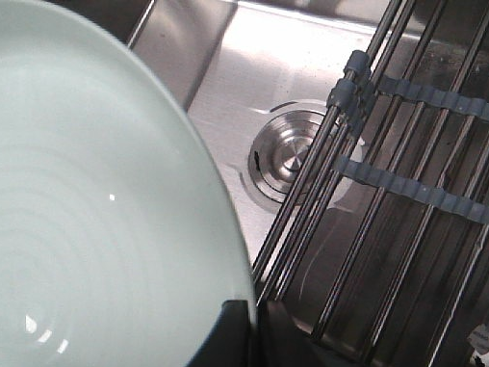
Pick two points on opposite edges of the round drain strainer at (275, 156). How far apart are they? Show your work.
Physical size ≈ 9.5 cm
Endpoints: (260, 189), (299, 109)
Size in the image = √((299 − 260)² + (189 − 109)²) = 89 px
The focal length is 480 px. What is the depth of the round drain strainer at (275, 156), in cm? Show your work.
Distance = focal length × physical size / size in the image = 480 × 9.5 / 89 = 51.2 cm
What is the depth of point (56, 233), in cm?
17.6
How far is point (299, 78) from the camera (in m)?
0.518
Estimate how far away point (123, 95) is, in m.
0.149
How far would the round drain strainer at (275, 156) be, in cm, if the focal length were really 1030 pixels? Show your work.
Distance = focal length × physical size / size in the image = 1030 × 9.5 / 89 = 109.9 cm
